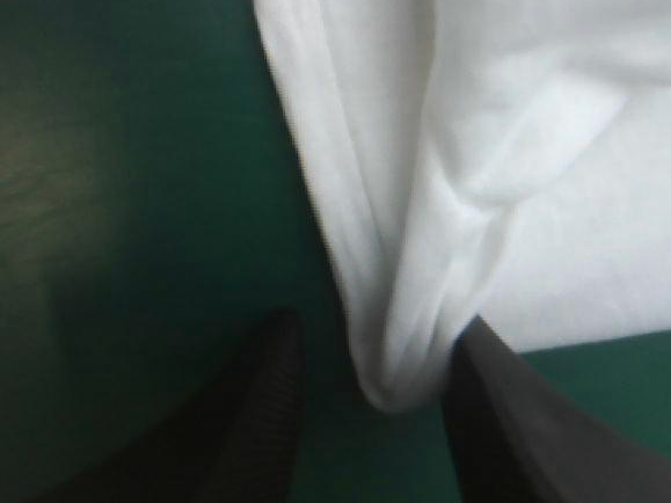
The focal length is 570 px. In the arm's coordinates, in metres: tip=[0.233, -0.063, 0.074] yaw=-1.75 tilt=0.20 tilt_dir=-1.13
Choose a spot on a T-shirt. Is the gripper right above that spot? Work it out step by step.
T-shirt: at (556, 179)
Going straight down, the gripper lands at: (373, 346)
Offset right in the picture ~ 0.037 m
Offset up in the picture ~ 0.034 m
Picture right, in the arm's axes = (cos(yaw), sin(yaw)) = (cos(-1.75), sin(-1.75)) = (-0.178, -0.984)
Picture up, in the arm's axes = (-sin(yaw), cos(yaw)) = (0.984, -0.178)
Move = offset right * picture right + offset up * picture up = 0.037 * (-0.178, -0.984) + 0.034 * (0.984, -0.178) = (0.027, -0.042) m
Goal = tip + move = (0.233, -0.063) + (0.027, -0.042) = (0.260, -0.105) m
Length of the move = sqrt(0.027**2 + (-0.042)**2) = 0.050 m
Lined up (within 0.02 m)? 0.050 >= 0.02, so no
